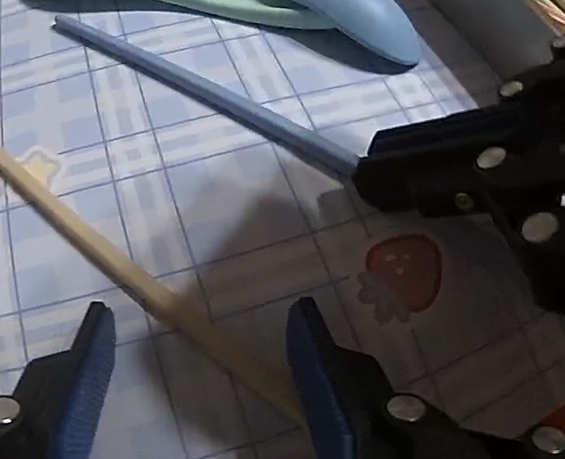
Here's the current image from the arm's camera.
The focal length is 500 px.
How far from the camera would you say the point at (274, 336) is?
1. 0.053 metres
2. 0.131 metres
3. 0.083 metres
2.
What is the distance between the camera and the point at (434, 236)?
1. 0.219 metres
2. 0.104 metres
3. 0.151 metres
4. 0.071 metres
3.
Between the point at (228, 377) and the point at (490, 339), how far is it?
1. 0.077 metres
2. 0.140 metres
1.
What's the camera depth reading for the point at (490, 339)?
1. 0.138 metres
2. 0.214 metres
1.
